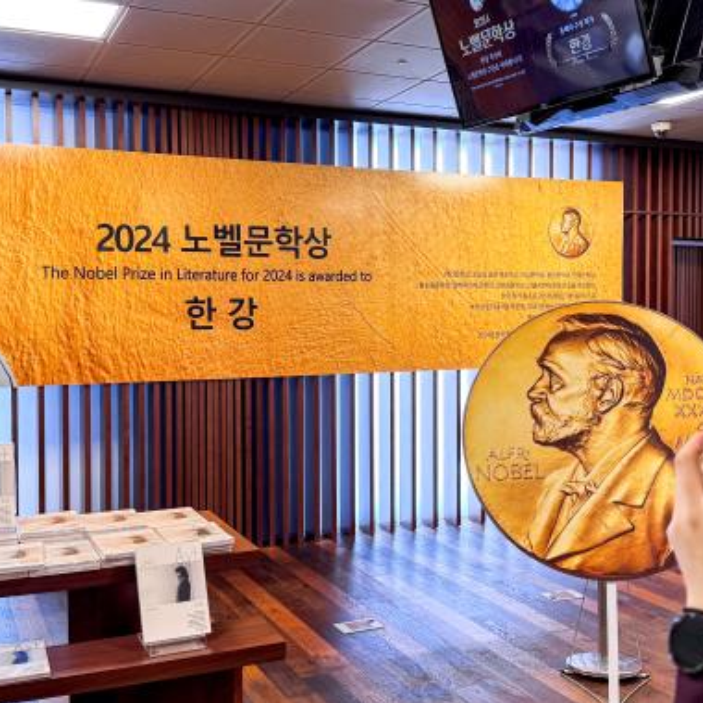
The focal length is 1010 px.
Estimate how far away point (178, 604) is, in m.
2.615
